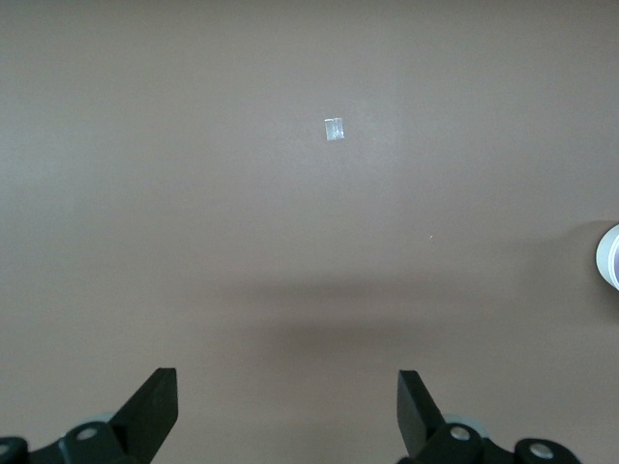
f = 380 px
Say the depth of pixel (393, 357). (Unit: centimeters) Digits only.
56.3

what is distance of pixel (559, 136) to the camera
(Unit: centimeters) Digits only.
51.1

Give the depth of pixel (519, 69) relative to the camera. (Unit: centimeters) Digits only.
50.6

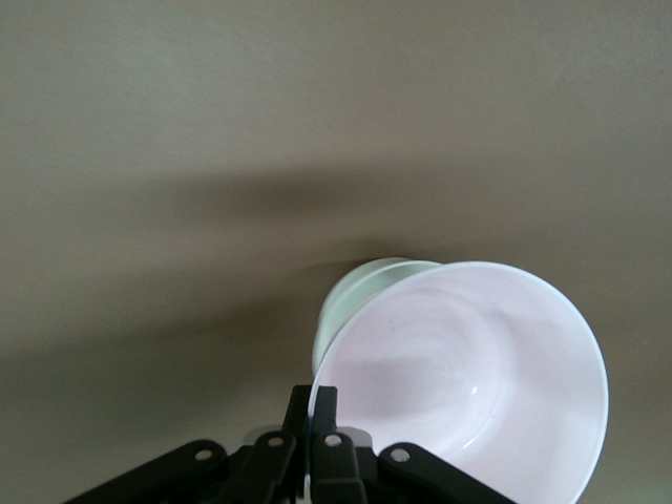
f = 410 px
Say the depth of pixel (30, 128). (Unit: centimeters) Digits only.
21.7

what is distance of pixel (130, 98) to the camera
(Unit: centimeters) Digits only.
22.3

Give the depth of pixel (2, 287) relative to the camera. (Unit: centimeters) Digits only.
23.7

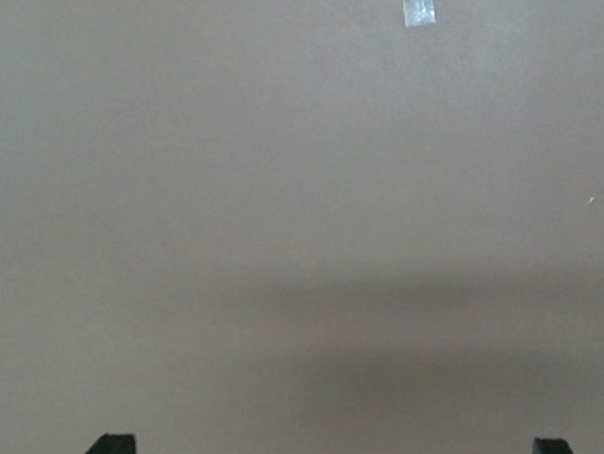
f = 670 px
Say the depth of pixel (26, 442). (Unit: centimeters) Digits only.
65.1

what is distance of pixel (54, 371) to the camera
(Unit: centimeters) Digits only.
63.5

Give the depth of pixel (224, 11) relative to the camera. (Unit: centimeters) Digits only.
55.6

